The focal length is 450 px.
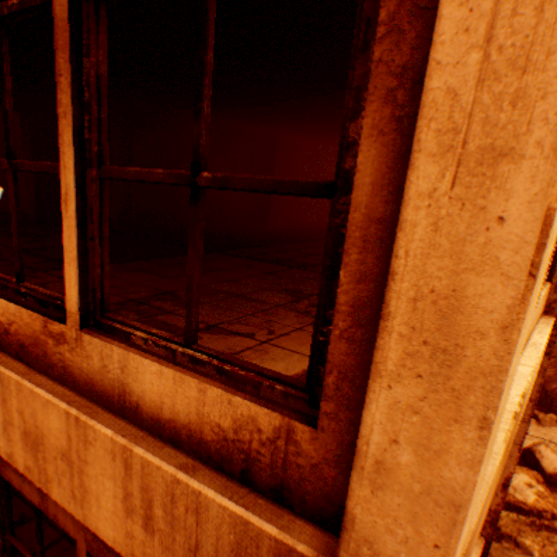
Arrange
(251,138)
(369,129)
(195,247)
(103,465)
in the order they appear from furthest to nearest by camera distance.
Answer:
1. (251,138)
2. (103,465)
3. (195,247)
4. (369,129)

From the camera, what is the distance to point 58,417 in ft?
7.23

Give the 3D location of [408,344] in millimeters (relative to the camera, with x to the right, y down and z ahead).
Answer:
(332, 179, 1204)

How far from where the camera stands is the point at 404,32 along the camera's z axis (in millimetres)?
1268

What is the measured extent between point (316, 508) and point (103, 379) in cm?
124

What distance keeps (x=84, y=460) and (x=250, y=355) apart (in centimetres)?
148

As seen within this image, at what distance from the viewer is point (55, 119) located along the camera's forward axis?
397 inches

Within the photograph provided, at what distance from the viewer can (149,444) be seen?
1.92 metres

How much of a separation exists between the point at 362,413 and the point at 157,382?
101 cm

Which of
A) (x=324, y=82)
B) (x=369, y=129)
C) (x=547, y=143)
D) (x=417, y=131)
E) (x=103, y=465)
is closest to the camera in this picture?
(x=547, y=143)

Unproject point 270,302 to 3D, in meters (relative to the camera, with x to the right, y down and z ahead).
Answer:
(-0.12, 0.29, 4.99)

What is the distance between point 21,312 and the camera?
8.26 feet

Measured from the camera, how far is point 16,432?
2.50 m

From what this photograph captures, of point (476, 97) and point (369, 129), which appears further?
point (369, 129)

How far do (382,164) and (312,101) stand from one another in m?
7.56

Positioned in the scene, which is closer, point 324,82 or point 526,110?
point 526,110

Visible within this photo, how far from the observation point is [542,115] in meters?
1.02

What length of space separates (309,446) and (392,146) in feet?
3.25

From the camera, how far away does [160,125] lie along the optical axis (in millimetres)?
9873

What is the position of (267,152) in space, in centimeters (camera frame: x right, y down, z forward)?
(-40, -340, 1296)

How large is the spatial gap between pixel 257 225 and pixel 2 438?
11103mm

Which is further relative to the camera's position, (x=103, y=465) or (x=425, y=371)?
(x=103, y=465)

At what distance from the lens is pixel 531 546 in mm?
6530
